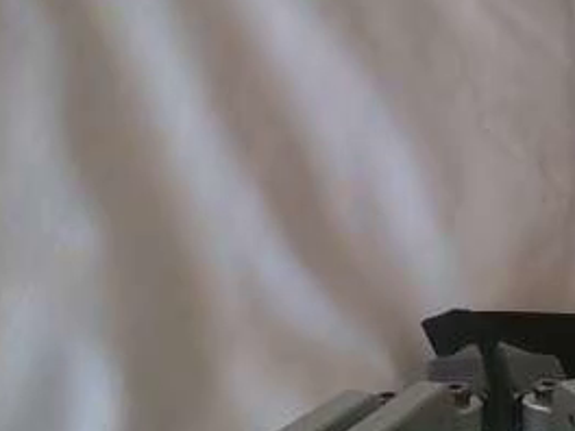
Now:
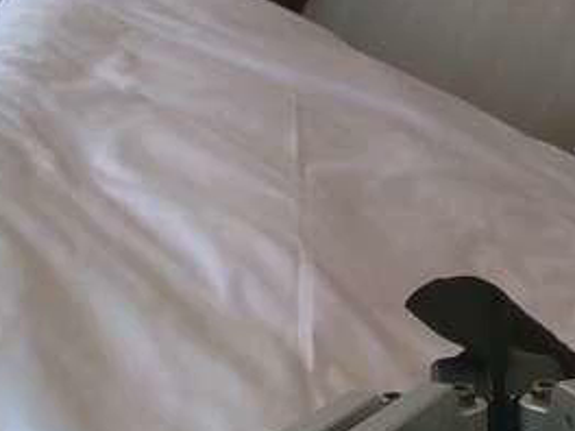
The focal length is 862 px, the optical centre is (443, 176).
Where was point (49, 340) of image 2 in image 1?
out of view
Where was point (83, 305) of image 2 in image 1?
out of view
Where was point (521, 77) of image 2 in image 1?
out of view
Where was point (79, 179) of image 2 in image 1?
out of view
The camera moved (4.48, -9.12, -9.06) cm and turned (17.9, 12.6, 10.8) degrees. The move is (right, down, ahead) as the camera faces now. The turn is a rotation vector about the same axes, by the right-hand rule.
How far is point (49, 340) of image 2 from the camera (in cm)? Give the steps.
Same point in image 1: out of view, so can't triangulate
Estimated depth ≈ 47.8 cm
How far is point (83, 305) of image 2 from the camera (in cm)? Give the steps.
Same point in image 1: out of view, so can't triangulate
Estimated depth ≈ 52.3 cm
